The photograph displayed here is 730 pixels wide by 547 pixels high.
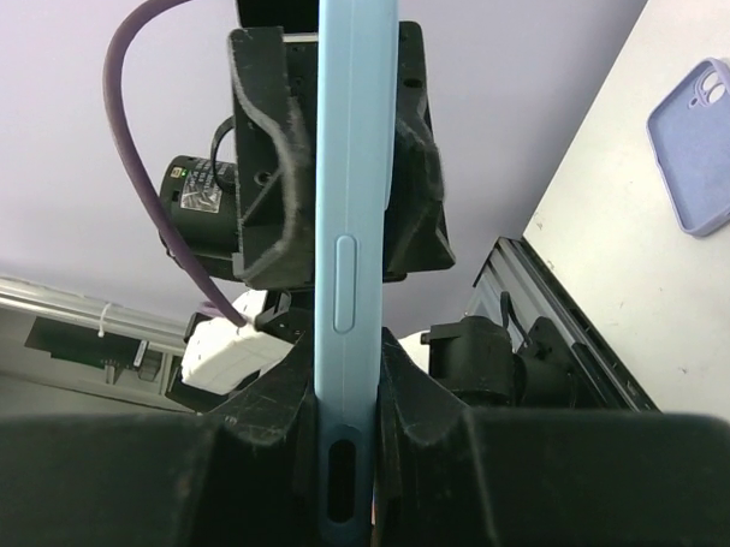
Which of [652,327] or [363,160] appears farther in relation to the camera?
[652,327]

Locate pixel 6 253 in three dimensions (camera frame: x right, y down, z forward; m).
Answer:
(-0.518, -0.030, 0.672)

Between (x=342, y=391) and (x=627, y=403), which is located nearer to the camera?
(x=342, y=391)

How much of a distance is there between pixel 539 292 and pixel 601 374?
152mm

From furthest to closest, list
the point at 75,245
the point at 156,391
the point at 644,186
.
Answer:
1. the point at 156,391
2. the point at 75,245
3. the point at 644,186

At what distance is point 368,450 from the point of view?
0.093 metres

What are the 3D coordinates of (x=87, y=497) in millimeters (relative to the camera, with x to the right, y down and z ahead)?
(-18, 14, 30)

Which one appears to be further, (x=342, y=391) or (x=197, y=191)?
(x=197, y=191)

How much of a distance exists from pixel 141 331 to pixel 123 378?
249.1 cm

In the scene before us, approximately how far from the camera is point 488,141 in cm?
63.1

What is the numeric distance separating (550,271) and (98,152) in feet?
1.916

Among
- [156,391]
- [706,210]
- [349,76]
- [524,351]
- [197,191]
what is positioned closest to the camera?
[349,76]

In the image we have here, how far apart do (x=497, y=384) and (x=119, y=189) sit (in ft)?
1.751

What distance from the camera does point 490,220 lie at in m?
0.690

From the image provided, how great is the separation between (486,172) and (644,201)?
9.58 inches

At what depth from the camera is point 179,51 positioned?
54.3 cm

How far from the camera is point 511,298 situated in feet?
2.052

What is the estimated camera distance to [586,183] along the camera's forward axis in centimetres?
53.4

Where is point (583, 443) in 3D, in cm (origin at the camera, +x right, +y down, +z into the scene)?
(1.5, 1.2, 3.3)

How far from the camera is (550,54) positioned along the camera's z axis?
1.902 ft

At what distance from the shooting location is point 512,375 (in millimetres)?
425

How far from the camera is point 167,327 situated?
2.374 ft
